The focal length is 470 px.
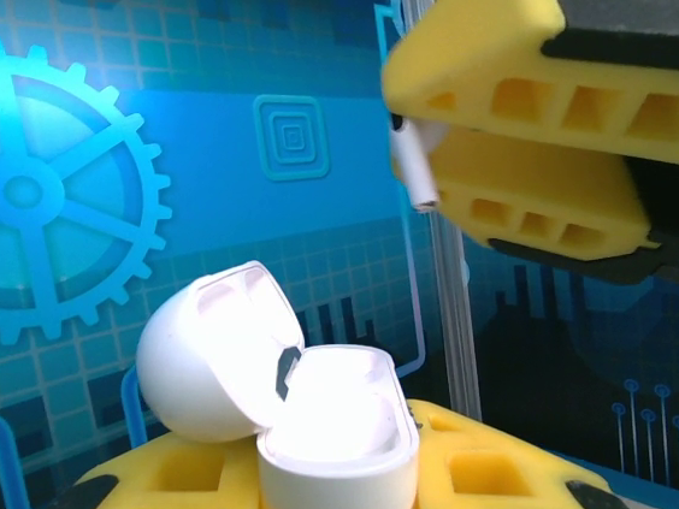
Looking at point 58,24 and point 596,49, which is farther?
point 58,24

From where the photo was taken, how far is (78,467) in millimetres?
469

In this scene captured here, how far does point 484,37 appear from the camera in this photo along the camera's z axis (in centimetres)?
7.9

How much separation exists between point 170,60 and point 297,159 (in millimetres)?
201

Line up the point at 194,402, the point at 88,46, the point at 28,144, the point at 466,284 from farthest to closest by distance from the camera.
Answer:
1. the point at 466,284
2. the point at 88,46
3. the point at 28,144
4. the point at 194,402

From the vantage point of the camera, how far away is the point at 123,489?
0.060 meters

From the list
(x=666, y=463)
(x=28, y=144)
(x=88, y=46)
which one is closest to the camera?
(x=28, y=144)

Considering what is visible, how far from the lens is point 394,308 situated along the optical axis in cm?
76.4

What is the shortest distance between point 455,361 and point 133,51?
2.245 feet

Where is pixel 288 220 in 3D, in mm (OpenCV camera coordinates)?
(-70, -46, 639)

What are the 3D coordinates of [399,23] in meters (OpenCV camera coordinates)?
(0.100, -0.388, 0.786)

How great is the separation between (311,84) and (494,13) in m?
0.628

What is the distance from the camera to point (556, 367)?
0.728 metres

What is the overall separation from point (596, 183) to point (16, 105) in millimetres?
517

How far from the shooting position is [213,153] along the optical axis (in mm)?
573

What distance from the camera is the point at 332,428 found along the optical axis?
0.211 feet

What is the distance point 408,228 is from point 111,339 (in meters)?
0.485

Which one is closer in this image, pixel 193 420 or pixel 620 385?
pixel 193 420

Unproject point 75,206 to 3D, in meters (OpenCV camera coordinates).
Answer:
(-0.271, -0.049, 0.475)

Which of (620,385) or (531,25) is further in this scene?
(620,385)

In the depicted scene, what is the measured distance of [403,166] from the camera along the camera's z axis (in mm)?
103

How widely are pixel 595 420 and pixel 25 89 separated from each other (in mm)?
835

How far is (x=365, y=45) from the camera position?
737 mm
